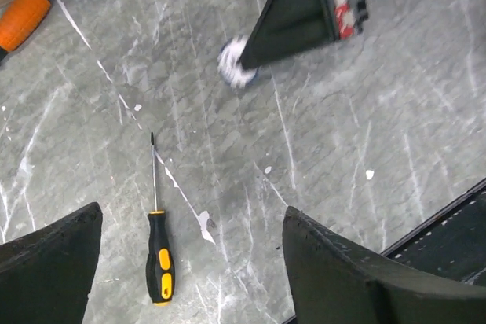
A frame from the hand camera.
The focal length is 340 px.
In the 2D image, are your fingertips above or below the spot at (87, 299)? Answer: In the 2D image, the fingertips are above the spot at (87, 299).
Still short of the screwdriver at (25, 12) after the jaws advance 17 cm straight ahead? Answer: yep
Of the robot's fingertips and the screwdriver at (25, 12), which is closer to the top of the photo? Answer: The screwdriver at (25, 12) is nearer the top of the photo than the robot's fingertips.
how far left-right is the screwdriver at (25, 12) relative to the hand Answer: 16.3 cm left to line up with the screwdriver at (25, 12).
